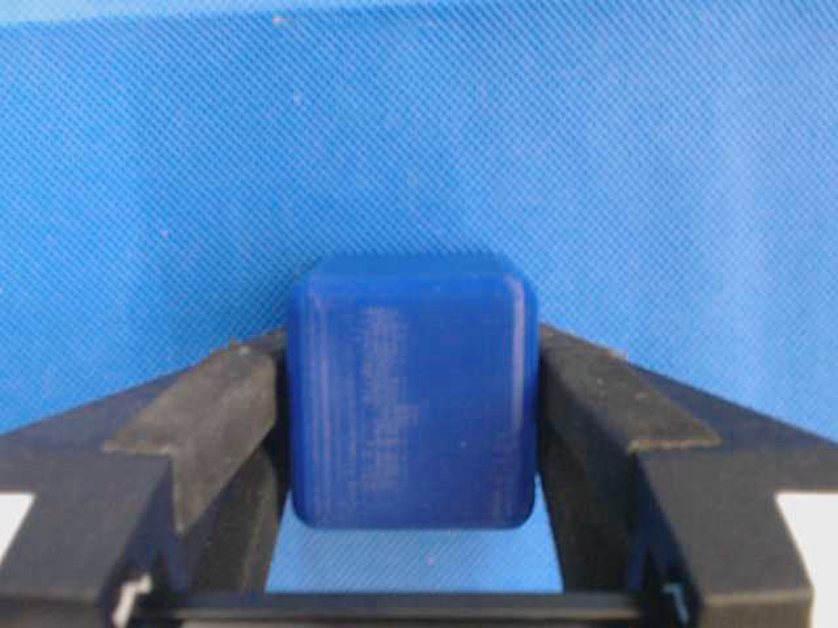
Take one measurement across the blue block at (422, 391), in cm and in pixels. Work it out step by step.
Actual size ≈ 3.6 cm
Endpoints: (291, 391), (534, 391)
Apparent size = 534 - 291 = 243 px
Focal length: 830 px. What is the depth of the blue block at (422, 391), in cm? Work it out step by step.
Depth = focal length × actual size / apparent size = 830 × 3.6 / 243 = 12.3 cm
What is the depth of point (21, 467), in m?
0.09
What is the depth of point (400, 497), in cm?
12.5
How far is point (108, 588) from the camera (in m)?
0.07
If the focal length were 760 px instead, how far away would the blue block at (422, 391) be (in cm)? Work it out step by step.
Depth = focal length × actual size / apparent size = 760 × 3.6 / 243 = 11.3 cm
